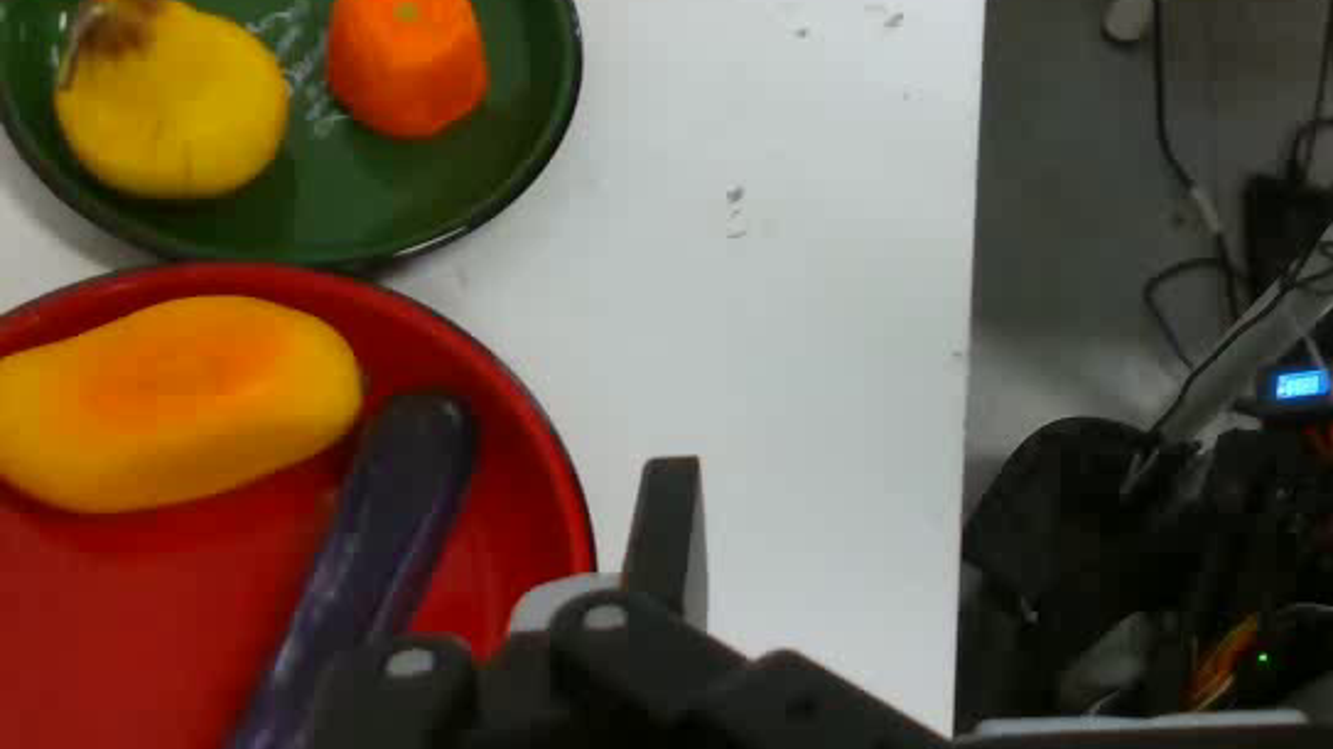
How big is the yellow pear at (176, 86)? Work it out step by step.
True size ≈ 7.0 cm
Edge pixels: (140, 194), (201, 13)
Apparent size = sqrt((201 - 140)^2 + (194 - 13)^2) = 191 px
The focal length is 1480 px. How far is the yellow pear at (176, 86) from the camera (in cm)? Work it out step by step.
Distance = focal length * true size / apparent size = 1480 * 7.0 / 191 = 54.2 cm
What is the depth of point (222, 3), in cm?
62.2
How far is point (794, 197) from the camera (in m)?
0.641
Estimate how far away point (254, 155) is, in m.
0.555
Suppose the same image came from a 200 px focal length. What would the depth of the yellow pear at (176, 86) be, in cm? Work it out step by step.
Distance = focal length * true size / apparent size = 200 * 7.0 / 191 = 7.3 cm
